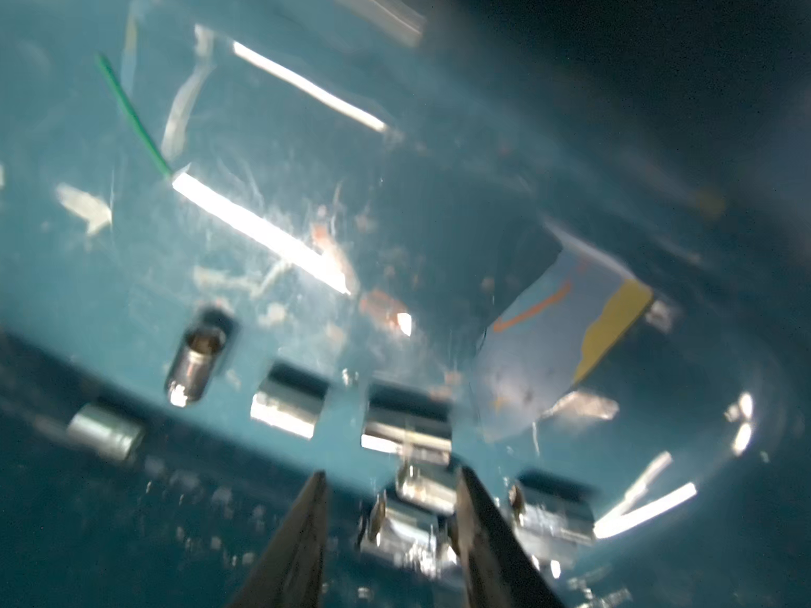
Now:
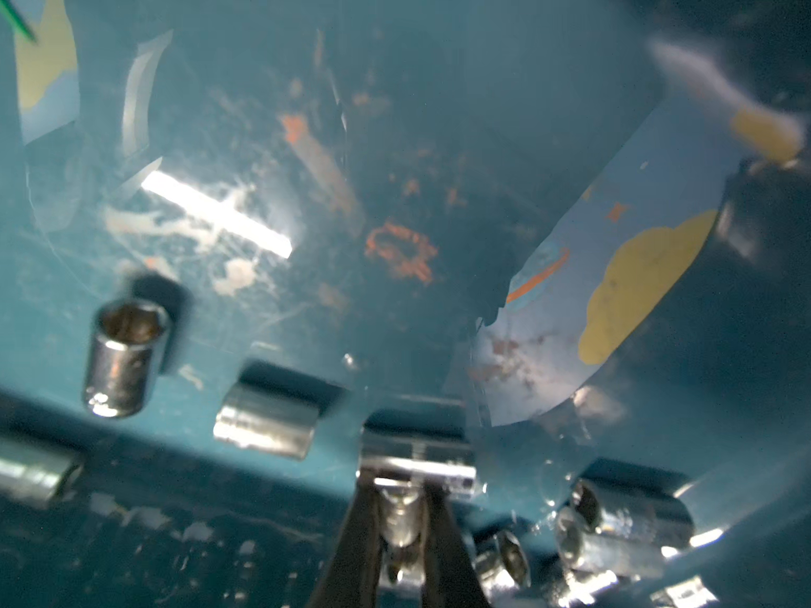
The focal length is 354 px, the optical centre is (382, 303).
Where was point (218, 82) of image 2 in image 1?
[275, 203]
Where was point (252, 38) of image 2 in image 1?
[298, 182]
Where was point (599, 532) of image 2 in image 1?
[523, 521]
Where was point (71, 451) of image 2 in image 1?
[140, 422]
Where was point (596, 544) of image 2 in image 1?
[522, 530]
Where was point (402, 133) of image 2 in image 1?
[385, 240]
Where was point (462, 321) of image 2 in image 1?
[423, 357]
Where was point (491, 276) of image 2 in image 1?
[442, 329]
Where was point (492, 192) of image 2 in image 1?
[442, 278]
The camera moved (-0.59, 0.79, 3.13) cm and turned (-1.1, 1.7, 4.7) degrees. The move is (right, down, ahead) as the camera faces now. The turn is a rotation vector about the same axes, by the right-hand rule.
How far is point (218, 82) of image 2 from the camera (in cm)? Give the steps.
Same point in image 1: (275, 203)
Lens distortion: small, but non-square pixels can throw off triangulation
Depth ≈ 5.0 cm
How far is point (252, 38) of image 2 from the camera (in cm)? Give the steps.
Same point in image 1: (298, 182)
Lens distortion: small, but non-square pixels can throw off triangulation
Depth ≈ 4.7 cm
